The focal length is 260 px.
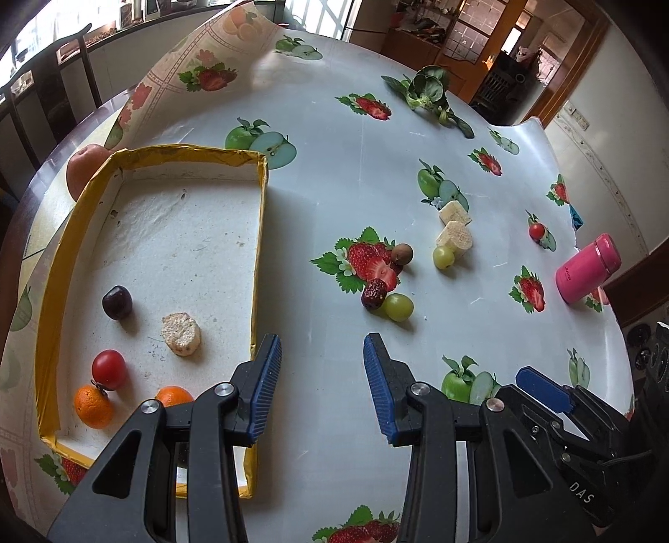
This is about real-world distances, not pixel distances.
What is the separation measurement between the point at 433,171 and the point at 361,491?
0.389m

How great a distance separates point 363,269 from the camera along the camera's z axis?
0.246 metres

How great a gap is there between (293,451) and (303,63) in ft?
1.715

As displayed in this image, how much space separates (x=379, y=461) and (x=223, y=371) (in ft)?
0.474

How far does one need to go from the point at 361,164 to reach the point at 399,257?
0.136 meters

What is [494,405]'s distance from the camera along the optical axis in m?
0.061

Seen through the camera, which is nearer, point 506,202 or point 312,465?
point 312,465

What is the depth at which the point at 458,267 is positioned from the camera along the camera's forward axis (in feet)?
0.894

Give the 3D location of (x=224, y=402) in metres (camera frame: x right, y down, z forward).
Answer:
(-0.031, 0.040, 0.070)

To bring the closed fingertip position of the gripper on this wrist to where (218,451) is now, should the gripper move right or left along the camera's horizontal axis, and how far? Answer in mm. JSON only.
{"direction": "left", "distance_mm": 26}

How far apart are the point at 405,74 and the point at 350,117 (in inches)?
9.76

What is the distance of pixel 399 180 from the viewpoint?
0.307m

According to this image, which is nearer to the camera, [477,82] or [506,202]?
[506,202]

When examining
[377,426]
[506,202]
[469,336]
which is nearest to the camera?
[377,426]

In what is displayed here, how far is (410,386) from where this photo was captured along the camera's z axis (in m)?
0.076

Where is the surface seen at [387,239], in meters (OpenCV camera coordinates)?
(0.070, -0.037, 0.269)

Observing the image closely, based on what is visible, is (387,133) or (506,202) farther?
(506,202)

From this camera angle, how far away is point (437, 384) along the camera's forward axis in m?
0.204

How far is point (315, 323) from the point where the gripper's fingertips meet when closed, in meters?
0.082

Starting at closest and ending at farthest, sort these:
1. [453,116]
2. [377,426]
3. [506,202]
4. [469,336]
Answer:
1. [377,426]
2. [469,336]
3. [506,202]
4. [453,116]

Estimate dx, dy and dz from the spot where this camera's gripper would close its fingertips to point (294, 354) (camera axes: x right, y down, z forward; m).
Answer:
(-0.021, 0.029, 0.066)

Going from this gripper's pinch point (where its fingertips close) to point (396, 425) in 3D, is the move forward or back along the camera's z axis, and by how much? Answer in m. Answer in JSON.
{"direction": "back", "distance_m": 0.067}

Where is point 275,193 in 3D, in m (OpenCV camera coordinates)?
(-0.049, -0.087, 0.263)

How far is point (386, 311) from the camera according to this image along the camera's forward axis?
221 mm

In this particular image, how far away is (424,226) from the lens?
29.1cm

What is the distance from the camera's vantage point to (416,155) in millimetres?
327

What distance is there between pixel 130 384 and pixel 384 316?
229 mm
